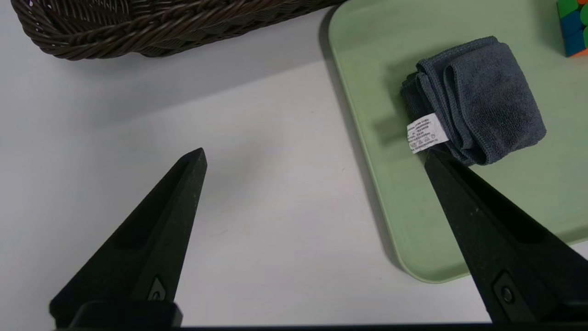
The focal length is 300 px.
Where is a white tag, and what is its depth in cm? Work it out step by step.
Location: (427, 134)
Endpoints: (407, 139), (441, 126)
Apparent size = sqrt((441 - 407)^2 + (139 - 126)^2) = 36 px
Real size: about 3.0 cm
Distance = focal length * real size / apparent size = 300 * 3.0 / 36 = 25.0 cm
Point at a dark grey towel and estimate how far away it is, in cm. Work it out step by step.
Location: (468, 86)
Endpoints: (446, 50), (495, 161)
Apparent size = sqrt((495 - 446)^2 + (161 - 50)^2) = 121 px
Real size: about 9.7 cm
Distance = focal length * real size / apparent size = 300 * 9.7 / 121 = 24.0 cm
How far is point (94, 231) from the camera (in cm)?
28.2
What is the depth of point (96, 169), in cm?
28.5
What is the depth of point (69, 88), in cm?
29.1
